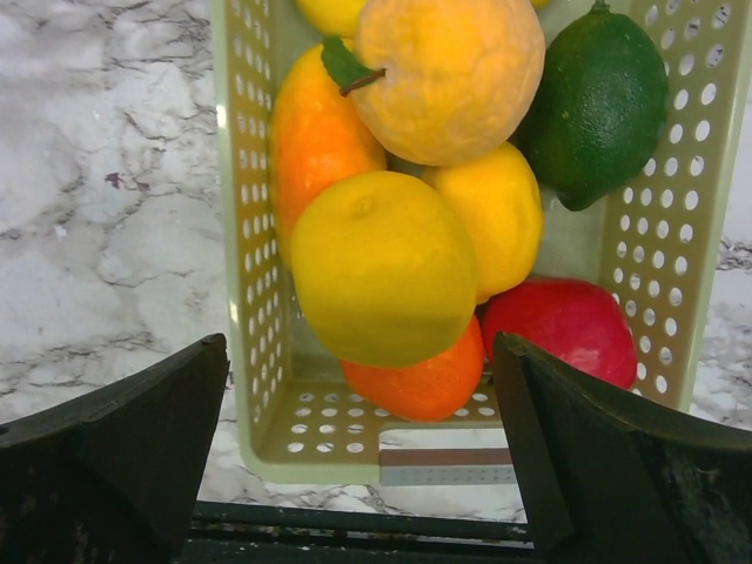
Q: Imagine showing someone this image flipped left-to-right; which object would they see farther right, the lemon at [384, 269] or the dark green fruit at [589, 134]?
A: the lemon
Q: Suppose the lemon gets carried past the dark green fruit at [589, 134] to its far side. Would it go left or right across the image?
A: right
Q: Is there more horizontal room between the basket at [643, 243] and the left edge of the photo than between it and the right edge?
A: yes
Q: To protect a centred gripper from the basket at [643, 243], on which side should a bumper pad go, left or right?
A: right
